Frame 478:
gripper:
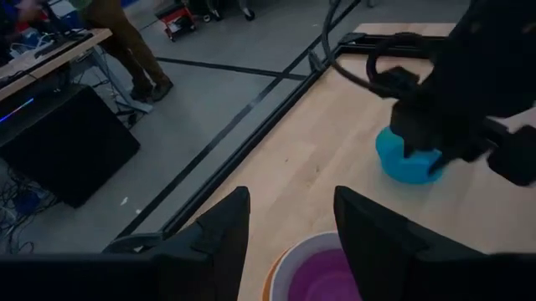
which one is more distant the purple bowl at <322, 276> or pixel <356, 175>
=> pixel <356, 175>
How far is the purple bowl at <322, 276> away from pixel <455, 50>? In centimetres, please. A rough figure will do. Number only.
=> 28
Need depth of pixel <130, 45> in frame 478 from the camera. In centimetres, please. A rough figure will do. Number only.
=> 216
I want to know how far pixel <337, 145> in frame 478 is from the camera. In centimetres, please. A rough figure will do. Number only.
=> 55
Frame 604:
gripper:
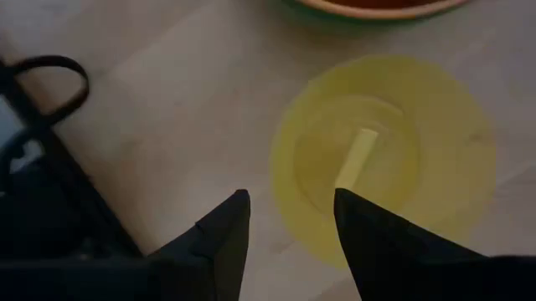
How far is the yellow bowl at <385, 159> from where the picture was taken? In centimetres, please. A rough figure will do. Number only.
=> 19
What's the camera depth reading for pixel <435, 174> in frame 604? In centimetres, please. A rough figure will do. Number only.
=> 19
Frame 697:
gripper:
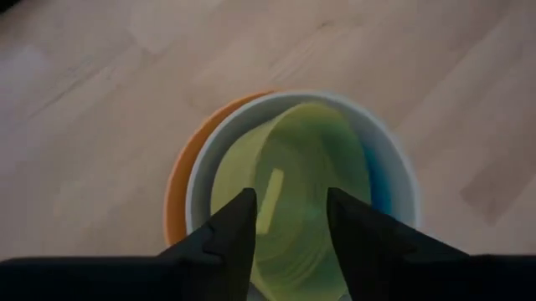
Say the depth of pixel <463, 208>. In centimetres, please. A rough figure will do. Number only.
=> 26
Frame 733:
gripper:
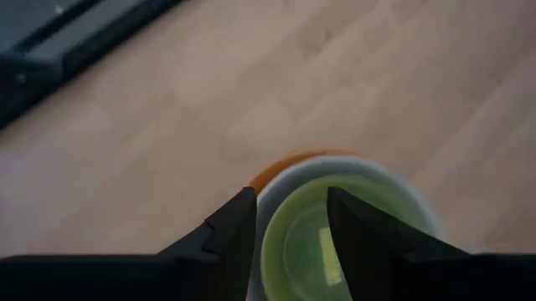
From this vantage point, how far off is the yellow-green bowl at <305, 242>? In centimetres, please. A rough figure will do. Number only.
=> 22
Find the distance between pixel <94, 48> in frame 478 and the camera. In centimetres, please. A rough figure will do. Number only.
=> 207
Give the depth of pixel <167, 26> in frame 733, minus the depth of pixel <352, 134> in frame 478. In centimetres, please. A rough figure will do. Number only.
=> -23
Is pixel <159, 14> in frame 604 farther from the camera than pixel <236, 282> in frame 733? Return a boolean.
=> true
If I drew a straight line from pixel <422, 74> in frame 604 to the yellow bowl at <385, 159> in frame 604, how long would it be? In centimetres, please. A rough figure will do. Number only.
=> 6
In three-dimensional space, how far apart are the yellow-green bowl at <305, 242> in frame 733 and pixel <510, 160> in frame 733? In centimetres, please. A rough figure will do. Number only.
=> 24
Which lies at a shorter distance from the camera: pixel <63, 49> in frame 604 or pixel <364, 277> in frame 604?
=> pixel <364, 277> in frame 604
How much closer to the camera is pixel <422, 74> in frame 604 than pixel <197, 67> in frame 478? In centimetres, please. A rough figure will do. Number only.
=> 260
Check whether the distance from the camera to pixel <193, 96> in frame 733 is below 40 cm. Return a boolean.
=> true
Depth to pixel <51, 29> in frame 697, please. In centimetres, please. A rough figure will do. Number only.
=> 25
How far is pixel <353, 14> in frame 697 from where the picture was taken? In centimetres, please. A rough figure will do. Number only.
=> 28
